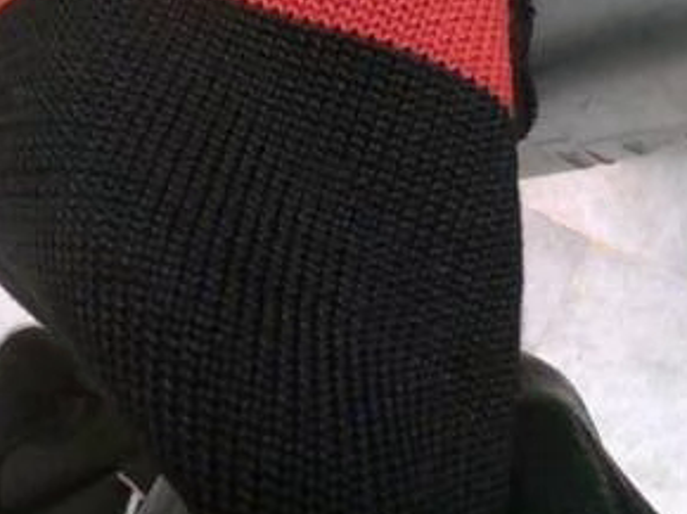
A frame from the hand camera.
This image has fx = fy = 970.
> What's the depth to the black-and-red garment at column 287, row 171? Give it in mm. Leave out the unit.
61
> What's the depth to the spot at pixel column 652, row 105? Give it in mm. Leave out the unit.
238
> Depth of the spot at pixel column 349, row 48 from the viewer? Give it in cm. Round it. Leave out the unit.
6
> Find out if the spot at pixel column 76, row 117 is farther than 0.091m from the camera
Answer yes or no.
no
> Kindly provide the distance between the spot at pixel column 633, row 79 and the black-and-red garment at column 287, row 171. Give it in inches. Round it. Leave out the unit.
7
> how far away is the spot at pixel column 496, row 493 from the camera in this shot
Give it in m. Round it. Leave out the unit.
0.06
